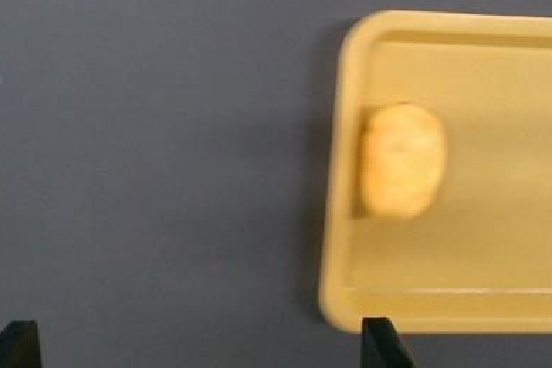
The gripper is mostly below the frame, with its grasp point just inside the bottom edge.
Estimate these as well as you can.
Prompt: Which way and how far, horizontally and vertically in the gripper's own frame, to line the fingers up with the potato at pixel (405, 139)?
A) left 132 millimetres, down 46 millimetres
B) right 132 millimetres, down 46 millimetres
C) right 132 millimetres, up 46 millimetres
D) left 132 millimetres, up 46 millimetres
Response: C) right 132 millimetres, up 46 millimetres

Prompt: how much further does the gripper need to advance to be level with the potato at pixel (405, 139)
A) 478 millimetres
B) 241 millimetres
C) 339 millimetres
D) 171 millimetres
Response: B) 241 millimetres

